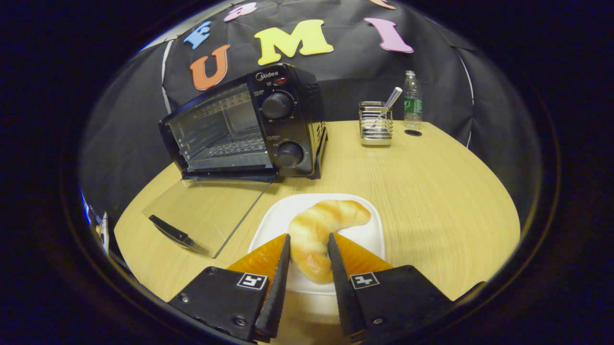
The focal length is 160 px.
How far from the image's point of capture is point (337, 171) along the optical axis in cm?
25.9

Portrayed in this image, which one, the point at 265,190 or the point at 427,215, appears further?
the point at 265,190

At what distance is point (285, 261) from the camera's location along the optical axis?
3.66 inches

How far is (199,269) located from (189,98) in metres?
0.979

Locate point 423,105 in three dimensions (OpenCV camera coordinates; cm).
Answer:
(49.5, -33.9, 44.9)

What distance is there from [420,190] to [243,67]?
0.800 m

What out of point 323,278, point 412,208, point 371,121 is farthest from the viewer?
point 371,121

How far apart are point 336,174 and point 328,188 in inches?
1.55

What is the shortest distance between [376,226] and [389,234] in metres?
0.023

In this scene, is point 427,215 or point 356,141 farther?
point 356,141

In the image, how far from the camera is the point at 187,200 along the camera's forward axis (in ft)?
0.803

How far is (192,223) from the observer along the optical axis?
19.0 centimetres

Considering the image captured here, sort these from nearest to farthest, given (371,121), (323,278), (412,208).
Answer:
1. (323,278)
2. (412,208)
3. (371,121)

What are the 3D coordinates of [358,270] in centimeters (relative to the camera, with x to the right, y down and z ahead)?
(3.2, 6.7, 7.5)

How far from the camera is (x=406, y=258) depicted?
0.360ft

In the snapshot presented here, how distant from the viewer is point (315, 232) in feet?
0.413

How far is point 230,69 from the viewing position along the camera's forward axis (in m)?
0.490

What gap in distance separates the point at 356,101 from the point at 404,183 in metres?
0.475

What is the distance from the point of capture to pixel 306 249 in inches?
4.41

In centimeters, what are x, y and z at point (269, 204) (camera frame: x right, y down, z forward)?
(-5.4, 4.7, 21.1)

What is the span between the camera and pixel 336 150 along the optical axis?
1.080 ft

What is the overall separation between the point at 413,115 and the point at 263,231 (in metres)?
0.478
